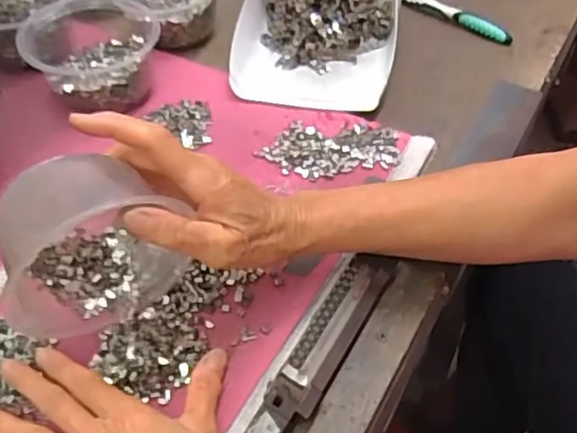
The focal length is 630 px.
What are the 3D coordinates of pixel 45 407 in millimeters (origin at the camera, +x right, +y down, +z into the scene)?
(-148, 119, 395)

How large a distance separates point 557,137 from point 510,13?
2.983ft

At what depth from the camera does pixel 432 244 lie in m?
0.434

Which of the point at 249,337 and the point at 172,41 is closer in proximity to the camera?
the point at 249,337

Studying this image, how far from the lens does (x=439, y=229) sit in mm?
429

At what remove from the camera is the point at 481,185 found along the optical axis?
42.3 centimetres

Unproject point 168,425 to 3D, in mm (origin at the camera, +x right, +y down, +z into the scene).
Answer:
(-71, 126, 374)

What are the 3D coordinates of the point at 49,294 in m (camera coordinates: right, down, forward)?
(-0.145, 0.050, 0.403)

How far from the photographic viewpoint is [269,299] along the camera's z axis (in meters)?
0.467

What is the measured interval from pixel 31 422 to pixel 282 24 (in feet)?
1.458

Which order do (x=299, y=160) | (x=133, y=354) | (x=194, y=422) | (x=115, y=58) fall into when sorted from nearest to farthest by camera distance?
(x=194, y=422) → (x=133, y=354) → (x=299, y=160) → (x=115, y=58)

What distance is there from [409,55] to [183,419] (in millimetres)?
440

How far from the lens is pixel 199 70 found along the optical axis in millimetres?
643

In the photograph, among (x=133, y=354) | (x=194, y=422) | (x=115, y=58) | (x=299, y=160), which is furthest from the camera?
(x=115, y=58)

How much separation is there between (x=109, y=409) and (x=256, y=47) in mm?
409

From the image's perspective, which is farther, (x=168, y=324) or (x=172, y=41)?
(x=172, y=41)

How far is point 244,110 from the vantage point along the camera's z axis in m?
0.606

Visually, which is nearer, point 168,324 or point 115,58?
point 168,324

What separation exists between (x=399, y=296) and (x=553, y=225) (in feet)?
0.411

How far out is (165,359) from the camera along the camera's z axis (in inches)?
16.75

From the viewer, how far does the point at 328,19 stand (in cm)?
66.3

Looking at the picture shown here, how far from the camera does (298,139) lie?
56.9 centimetres

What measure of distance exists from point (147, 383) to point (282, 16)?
0.410 meters
